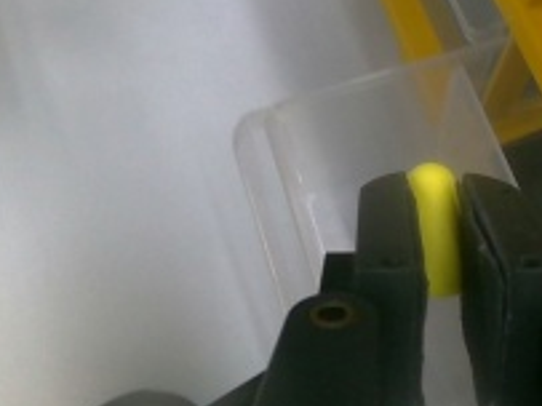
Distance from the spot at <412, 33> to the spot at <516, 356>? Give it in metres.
around 0.235 metres
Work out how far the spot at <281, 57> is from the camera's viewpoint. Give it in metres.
around 0.308 metres
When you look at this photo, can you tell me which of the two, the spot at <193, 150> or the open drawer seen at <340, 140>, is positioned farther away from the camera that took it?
the spot at <193, 150>
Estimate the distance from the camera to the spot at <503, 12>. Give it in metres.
around 0.178 metres
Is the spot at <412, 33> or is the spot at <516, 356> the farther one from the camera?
the spot at <412, 33>
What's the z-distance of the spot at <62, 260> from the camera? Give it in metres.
around 0.289 metres
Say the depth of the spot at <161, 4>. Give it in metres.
around 0.327 metres
